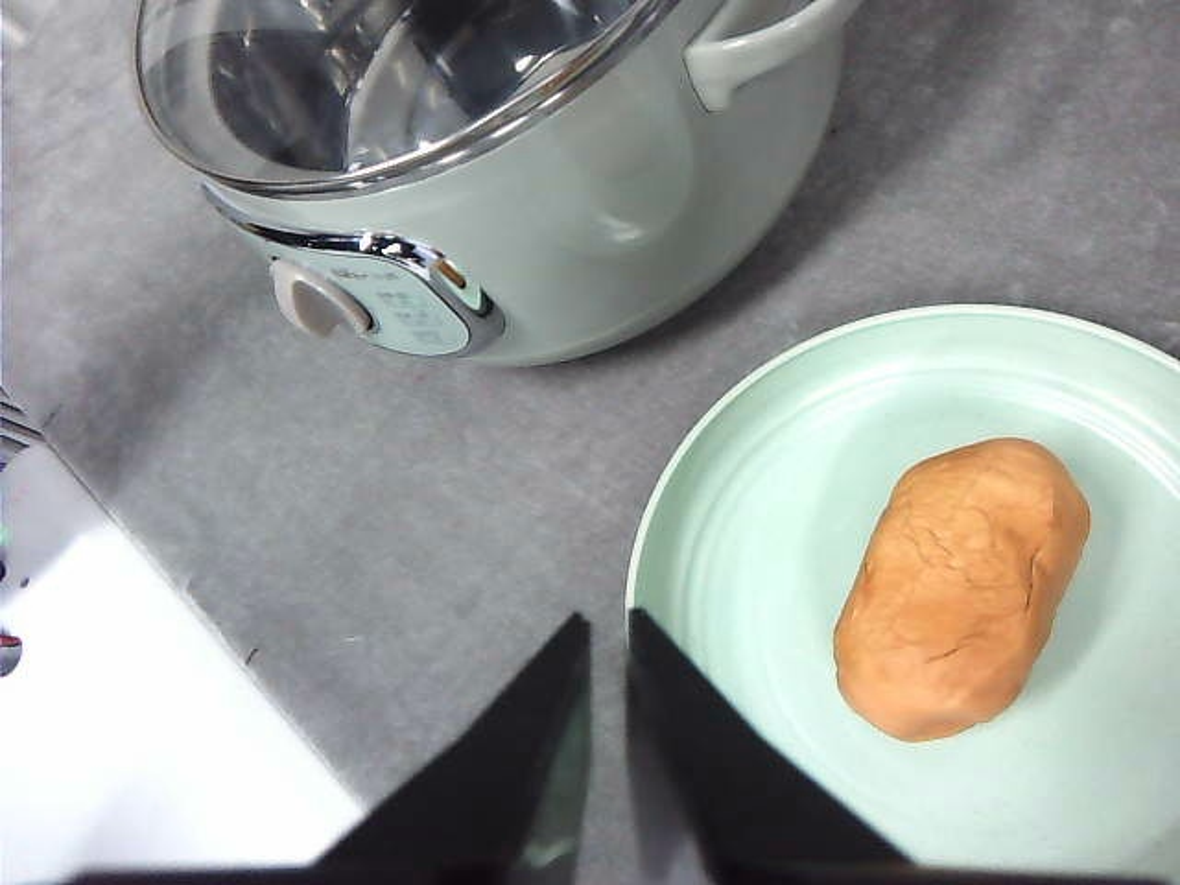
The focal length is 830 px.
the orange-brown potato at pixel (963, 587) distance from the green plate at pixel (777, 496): 9 centimetres.
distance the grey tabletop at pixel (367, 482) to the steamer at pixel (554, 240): 16 centimetres.
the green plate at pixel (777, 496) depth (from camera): 30 centimetres.
